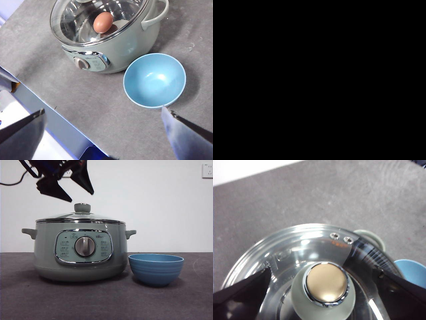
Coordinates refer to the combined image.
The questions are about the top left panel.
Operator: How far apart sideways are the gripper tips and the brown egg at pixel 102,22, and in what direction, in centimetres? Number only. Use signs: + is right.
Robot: -0.6
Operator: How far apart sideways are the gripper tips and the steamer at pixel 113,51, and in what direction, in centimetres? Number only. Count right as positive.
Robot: +1.7
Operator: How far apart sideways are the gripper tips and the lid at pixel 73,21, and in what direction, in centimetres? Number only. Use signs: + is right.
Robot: -8.6
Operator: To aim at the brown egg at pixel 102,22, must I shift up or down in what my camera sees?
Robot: up
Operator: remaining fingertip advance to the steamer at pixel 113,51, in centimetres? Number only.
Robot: 22.9
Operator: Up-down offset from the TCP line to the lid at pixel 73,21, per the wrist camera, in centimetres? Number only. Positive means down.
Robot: -5.7
